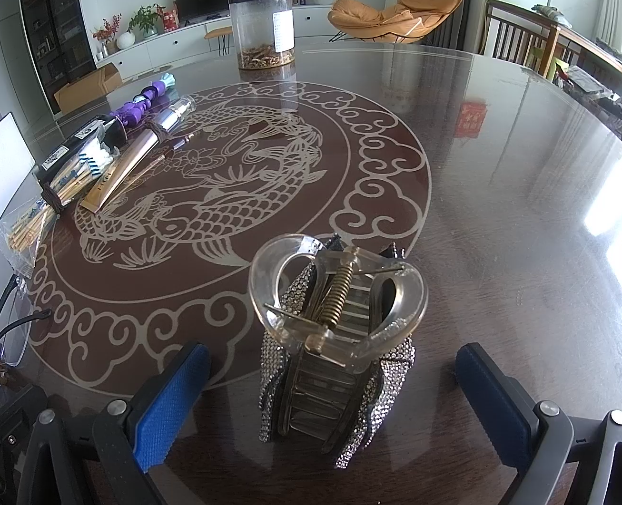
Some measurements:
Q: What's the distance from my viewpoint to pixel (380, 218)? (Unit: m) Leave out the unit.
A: 0.161
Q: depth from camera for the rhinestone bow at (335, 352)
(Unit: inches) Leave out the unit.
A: 3.1
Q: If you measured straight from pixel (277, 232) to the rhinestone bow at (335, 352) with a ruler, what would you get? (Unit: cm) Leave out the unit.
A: 9.3
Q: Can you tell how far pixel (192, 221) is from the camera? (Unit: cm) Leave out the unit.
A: 16.8
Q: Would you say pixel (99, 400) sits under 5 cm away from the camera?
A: no
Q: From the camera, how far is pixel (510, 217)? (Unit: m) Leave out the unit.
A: 0.158
